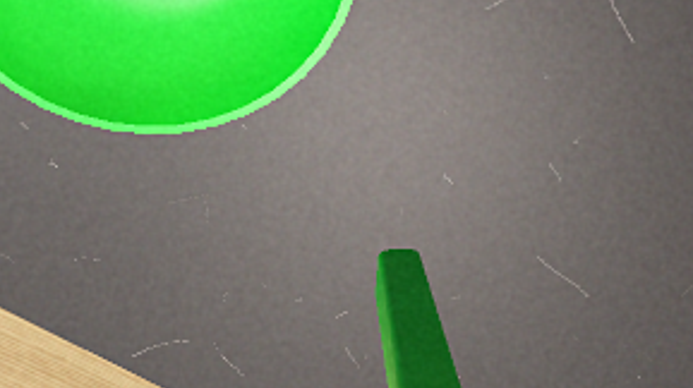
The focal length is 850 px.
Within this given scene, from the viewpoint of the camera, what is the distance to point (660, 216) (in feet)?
1.189

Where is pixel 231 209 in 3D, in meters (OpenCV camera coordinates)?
(-0.048, 0.006, 0.350)

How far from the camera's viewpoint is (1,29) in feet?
0.880

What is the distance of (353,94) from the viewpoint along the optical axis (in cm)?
31.8

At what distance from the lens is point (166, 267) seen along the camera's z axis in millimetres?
369

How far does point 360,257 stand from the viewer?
370 mm

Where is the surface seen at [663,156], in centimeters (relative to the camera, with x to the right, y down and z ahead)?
(12.1, -1.5, 34.3)

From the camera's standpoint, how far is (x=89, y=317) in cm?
38.7

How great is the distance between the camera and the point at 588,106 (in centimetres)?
32.7

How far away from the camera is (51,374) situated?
1687 millimetres

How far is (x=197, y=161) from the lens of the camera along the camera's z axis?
0.334 meters
